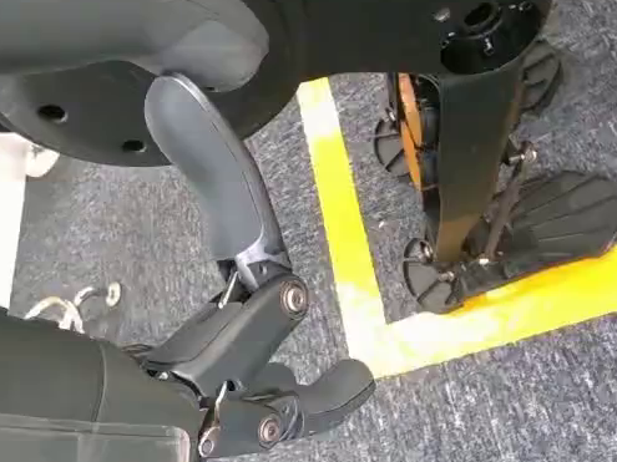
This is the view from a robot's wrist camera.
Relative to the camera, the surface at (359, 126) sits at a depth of 72.2cm.
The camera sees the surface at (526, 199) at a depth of 55.4cm.
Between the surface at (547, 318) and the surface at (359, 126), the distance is 33.4cm.
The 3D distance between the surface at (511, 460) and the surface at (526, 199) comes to 24.9cm.
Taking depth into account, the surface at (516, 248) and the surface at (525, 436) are 17.6cm apart.
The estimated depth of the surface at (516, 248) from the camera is 54.5cm.
